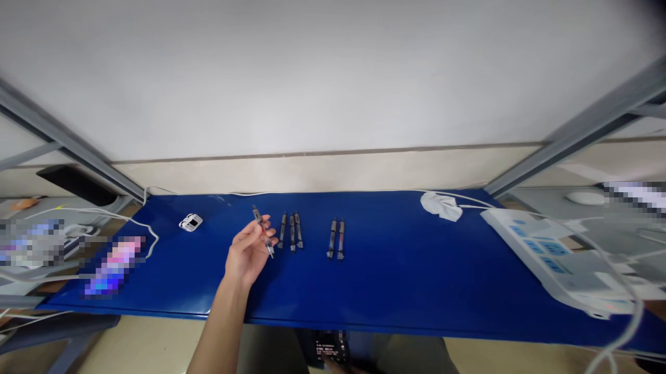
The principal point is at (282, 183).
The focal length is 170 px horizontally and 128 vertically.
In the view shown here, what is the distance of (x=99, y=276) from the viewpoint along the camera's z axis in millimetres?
396

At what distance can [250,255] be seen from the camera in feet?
1.116

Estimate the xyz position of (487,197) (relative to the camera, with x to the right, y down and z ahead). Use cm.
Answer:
(63.5, 5.6, 51.5)

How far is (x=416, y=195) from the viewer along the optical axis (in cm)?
50.2

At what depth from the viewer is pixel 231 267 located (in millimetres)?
304

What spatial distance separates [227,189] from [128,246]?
315 millimetres

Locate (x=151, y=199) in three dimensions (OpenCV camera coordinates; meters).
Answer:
(-0.496, 0.081, 0.630)

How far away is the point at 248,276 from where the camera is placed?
0.312 metres

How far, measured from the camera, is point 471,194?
1.712 feet

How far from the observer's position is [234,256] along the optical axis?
1.006ft

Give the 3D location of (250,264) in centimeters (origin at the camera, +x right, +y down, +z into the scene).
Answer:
(-6.0, 20.7, 31.9)

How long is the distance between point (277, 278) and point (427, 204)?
0.473 metres

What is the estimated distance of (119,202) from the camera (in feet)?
2.008

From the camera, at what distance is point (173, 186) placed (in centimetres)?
59.1
